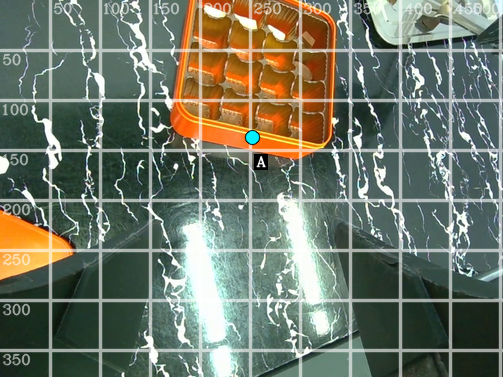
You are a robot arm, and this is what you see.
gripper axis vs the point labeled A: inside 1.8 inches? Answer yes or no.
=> No.
